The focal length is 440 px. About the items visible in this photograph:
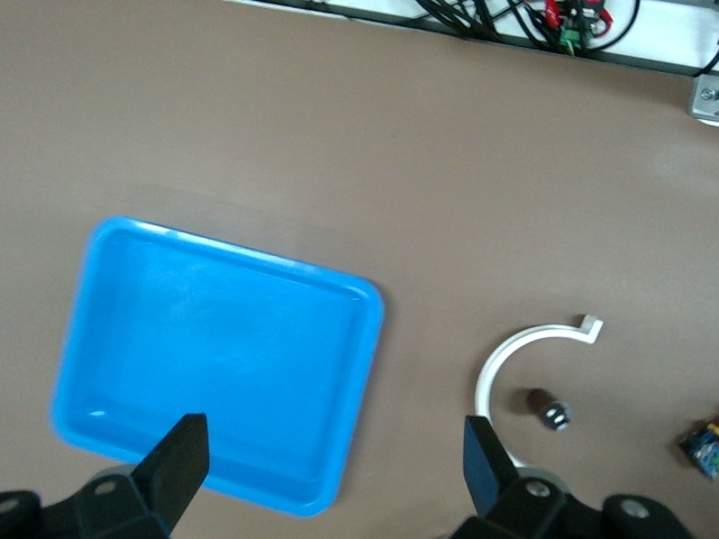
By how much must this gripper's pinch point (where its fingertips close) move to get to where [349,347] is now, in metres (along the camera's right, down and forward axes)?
(-0.004, 0.018, 0.317)

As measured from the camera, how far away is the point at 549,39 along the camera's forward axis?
45.0 cm

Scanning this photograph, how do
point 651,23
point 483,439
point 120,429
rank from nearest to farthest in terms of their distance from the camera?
point 483,439 → point 651,23 → point 120,429

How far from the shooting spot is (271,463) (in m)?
0.49

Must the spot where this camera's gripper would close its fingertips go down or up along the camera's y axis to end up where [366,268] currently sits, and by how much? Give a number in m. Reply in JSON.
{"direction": "up", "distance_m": 0.068}

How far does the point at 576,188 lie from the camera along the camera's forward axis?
45.8 cm

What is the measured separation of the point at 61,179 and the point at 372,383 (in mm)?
430

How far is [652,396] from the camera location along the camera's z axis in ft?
1.50

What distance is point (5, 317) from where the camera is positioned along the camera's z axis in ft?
1.68

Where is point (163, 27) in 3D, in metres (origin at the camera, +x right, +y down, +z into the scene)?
(-0.227, -0.281, 0.490)

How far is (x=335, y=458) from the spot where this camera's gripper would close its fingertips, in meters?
0.32

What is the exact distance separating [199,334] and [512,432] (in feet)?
1.20

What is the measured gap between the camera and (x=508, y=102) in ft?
1.52

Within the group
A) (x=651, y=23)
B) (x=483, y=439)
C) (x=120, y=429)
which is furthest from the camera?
(x=120, y=429)

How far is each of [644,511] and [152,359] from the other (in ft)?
1.67

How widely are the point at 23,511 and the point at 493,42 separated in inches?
20.50

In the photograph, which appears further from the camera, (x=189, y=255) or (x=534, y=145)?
(x=189, y=255)

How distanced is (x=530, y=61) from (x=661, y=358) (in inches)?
13.55

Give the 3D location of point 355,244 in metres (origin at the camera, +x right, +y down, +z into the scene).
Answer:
(-0.008, -0.033, 0.478)

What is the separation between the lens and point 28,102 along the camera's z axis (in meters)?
0.50

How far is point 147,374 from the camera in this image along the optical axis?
1.643ft

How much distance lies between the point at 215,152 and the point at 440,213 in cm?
26.1

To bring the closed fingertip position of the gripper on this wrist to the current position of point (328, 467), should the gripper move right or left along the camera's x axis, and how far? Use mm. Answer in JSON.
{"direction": "left", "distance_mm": 26}

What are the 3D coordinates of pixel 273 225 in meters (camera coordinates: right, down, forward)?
(-0.099, -0.055, 0.484)

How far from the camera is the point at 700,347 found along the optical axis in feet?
1.48

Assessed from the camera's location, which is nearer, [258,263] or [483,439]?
[483,439]
